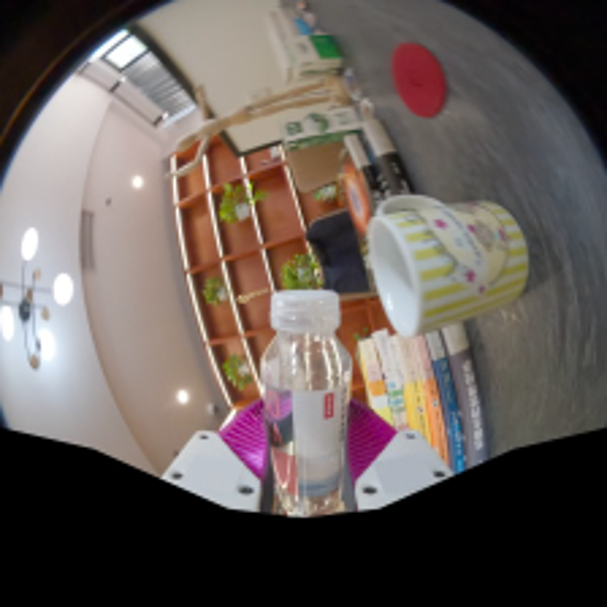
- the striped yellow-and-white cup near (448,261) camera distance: 9.8 cm.
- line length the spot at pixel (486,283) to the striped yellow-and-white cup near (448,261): 3.0 cm.
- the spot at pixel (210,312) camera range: 248.4 cm.
